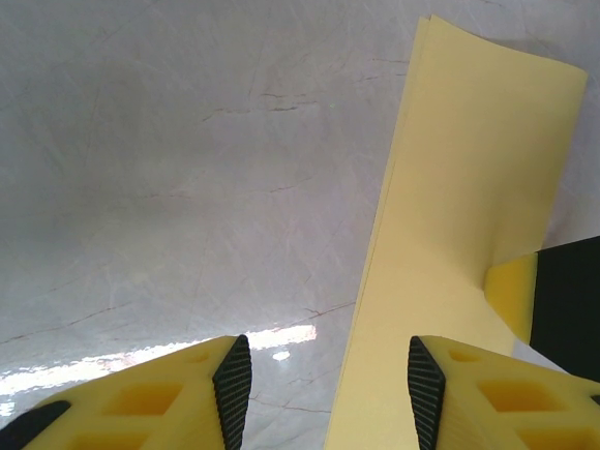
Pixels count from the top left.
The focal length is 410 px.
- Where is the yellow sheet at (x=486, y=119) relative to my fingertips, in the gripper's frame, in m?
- 0.074m right, 0.025m up, 0.117m forward
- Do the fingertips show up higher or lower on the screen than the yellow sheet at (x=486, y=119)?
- Lower
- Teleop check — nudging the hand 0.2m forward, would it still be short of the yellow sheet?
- No
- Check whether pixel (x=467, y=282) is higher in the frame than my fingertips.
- Yes
